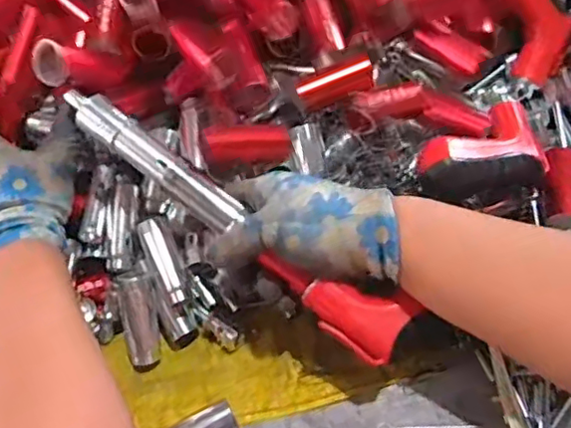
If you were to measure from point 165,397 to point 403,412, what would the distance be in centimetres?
17.8

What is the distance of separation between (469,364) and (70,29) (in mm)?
416

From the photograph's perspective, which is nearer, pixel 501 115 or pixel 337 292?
pixel 337 292

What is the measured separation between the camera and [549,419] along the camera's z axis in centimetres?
41.3

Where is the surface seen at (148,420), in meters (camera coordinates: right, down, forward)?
(-0.101, 0.153, 0.438)

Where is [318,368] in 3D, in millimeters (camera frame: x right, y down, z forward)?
(25, 119, 449)

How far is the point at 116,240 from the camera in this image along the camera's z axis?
1.550 feet

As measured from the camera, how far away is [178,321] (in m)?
0.464

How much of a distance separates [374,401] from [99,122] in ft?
0.937

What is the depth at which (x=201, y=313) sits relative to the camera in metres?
0.471

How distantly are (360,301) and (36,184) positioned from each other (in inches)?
9.82

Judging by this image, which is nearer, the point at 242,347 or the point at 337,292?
the point at 337,292

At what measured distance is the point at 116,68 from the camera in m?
0.485

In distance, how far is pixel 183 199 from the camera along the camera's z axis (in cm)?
41.1

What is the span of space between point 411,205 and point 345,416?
6.78 inches

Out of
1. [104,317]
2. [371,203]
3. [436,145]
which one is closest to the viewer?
[371,203]

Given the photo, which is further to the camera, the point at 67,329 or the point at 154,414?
the point at 154,414

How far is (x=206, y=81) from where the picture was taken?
1.483 ft

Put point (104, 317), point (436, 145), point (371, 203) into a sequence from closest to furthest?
point (371, 203)
point (436, 145)
point (104, 317)

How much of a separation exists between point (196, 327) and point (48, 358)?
14.7 cm

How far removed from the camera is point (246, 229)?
37.7 centimetres

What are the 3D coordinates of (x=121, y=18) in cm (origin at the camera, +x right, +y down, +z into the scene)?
(-13.1, -15.6, 47.1)

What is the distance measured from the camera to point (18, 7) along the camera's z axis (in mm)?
460
